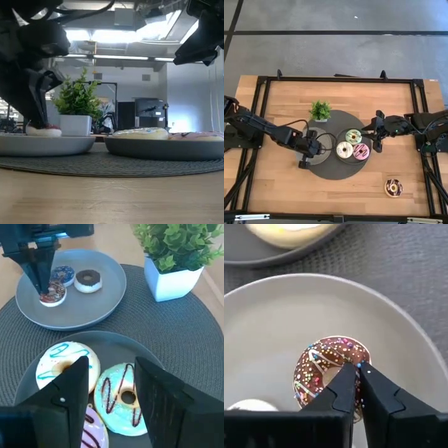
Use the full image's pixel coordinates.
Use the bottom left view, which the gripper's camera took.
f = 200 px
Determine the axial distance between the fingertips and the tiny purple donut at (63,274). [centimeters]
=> Approximately 28.9 centimeters.
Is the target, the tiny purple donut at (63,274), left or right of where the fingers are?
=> Left, I think.
